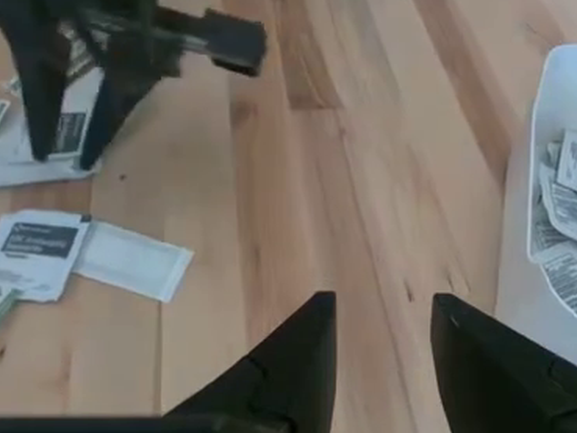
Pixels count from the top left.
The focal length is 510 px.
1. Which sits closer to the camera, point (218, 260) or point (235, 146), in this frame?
point (218, 260)
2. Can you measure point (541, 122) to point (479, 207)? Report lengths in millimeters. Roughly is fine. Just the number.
74
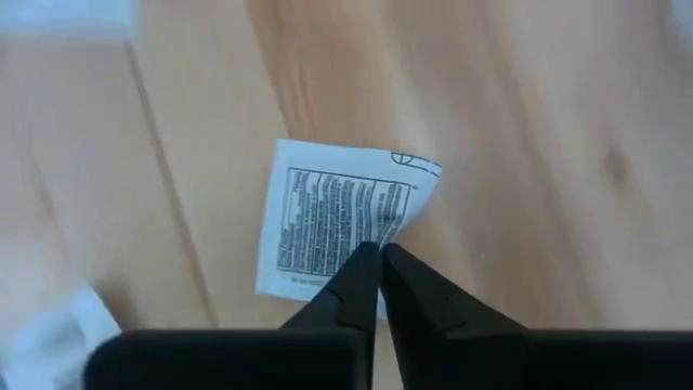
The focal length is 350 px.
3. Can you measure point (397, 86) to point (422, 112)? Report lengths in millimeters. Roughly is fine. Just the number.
13
